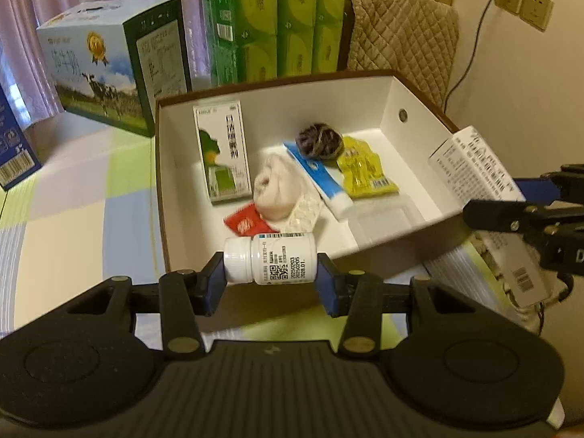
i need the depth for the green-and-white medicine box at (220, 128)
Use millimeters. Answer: 340 mm.
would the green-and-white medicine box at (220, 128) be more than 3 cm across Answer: Yes.
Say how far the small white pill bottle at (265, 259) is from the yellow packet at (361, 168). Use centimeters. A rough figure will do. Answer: 29 cm.
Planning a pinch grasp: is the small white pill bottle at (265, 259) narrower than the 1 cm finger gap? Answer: No.
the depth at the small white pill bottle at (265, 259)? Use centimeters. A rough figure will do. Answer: 14 cm.
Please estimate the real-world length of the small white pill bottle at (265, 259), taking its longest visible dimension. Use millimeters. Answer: 45 mm.
